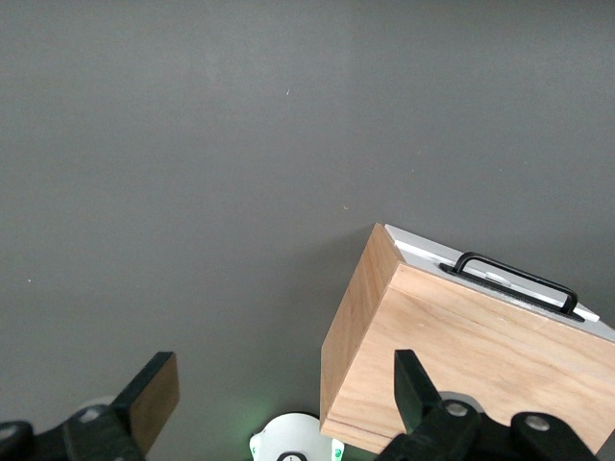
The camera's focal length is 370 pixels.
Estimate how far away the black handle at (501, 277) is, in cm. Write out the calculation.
Real size ≈ 16.1 cm
Edge pixels: (457, 261), (575, 304)
Size in the image = sqrt((575 - 457)^2 + (304 - 261)^2) = 126 px
Distance from the camera = focal length * real size / size in the image = 370 * 16.1 / 126 = 47.3 cm
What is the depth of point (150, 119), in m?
0.602
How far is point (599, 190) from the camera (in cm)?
60.3
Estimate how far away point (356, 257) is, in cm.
64.7
